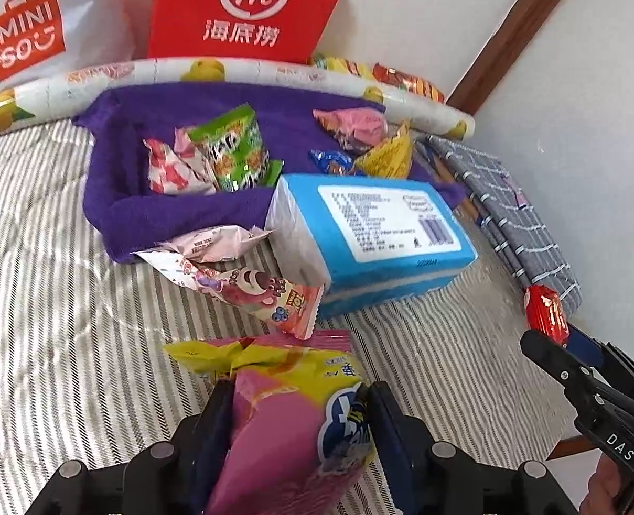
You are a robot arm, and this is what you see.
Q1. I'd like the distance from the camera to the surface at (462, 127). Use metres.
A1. ~0.574 m

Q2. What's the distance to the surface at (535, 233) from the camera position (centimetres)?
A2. ~46.6 cm

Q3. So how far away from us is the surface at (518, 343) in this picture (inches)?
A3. ~11.9 in

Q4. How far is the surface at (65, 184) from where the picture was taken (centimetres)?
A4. ~21.3 cm

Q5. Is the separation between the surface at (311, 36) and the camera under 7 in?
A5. no

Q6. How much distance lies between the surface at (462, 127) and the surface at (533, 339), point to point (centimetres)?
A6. ~54.8 cm

